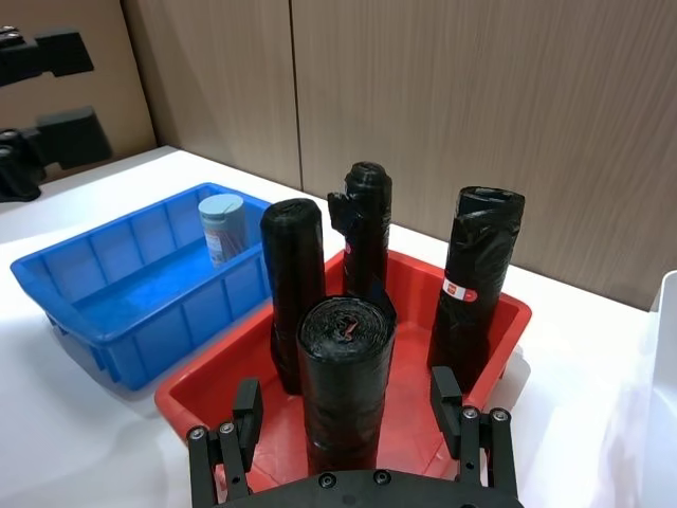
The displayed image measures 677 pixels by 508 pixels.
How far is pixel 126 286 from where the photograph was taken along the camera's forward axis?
1.527ft

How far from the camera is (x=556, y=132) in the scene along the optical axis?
40.6cm

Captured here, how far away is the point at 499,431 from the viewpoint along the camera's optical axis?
0.13 m

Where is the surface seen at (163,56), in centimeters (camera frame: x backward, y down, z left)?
(-71.9, -34.5, 30.1)

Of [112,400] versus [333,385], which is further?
[112,400]

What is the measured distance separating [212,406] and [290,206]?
0.521ft

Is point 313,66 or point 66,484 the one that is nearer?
point 66,484

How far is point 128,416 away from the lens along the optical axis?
33.1 cm

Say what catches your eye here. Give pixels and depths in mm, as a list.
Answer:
- blue box (128, 297): 451 mm
- red tray (497, 319): 346 mm

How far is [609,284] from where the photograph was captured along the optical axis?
0.44 metres

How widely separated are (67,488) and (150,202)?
17.48 inches

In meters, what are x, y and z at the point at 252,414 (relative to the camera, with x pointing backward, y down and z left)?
(-0.145, 0.056, 0.029)

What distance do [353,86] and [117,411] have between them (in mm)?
437

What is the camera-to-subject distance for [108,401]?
343 millimetres

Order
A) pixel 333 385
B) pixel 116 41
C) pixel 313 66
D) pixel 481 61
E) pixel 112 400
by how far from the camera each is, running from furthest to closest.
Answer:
pixel 116 41 > pixel 313 66 > pixel 481 61 > pixel 112 400 > pixel 333 385

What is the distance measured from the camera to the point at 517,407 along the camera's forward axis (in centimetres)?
33.8

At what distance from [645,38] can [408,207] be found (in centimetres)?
29.4

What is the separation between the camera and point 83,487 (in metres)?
0.29
